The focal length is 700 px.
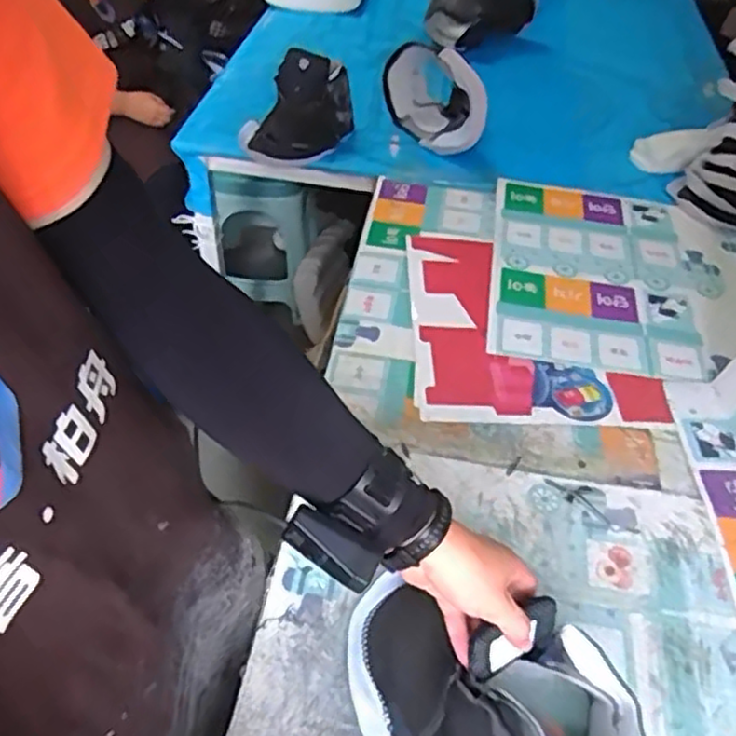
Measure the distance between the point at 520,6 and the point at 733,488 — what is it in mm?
1347

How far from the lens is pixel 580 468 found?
88.4 centimetres

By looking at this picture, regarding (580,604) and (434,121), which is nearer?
(580,604)

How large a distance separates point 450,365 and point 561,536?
0.290 meters

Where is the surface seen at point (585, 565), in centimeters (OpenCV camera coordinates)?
(24.1, 22.0, 77.6)

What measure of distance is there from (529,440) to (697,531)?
0.721ft

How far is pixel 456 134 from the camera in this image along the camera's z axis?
134.5 centimetres

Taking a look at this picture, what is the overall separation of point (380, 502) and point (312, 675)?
0.911 ft

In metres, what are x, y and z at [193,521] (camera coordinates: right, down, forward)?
(-0.133, 0.117, 0.533)

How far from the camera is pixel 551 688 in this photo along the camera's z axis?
685mm

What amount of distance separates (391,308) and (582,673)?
0.602 meters

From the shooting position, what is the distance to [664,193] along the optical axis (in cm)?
133.5

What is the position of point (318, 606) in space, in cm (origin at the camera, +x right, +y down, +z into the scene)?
(-5.2, 24.9, 73.0)

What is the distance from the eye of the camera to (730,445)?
2.990 ft

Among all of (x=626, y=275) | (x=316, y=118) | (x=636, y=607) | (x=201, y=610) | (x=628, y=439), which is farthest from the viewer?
(x=316, y=118)

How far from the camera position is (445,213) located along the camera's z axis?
1.243 meters

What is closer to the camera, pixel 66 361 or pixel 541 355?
pixel 66 361

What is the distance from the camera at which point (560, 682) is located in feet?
2.243

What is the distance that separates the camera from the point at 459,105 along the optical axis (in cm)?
133.0

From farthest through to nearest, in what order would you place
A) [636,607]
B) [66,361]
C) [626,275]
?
[626,275]
[636,607]
[66,361]

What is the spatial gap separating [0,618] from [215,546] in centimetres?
26.4

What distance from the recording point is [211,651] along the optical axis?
669 millimetres

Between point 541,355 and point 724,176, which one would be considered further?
point 724,176
